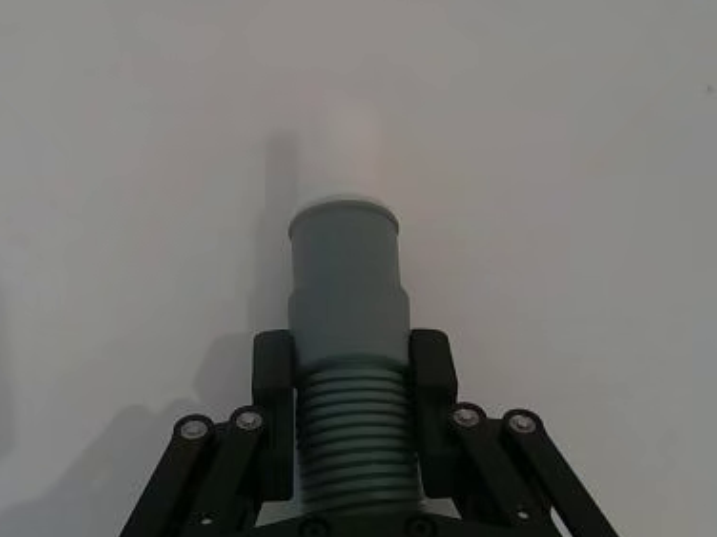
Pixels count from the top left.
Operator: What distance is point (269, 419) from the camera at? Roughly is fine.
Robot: 6 in
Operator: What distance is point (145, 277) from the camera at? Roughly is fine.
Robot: 7 in
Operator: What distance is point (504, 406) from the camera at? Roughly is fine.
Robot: 7 in
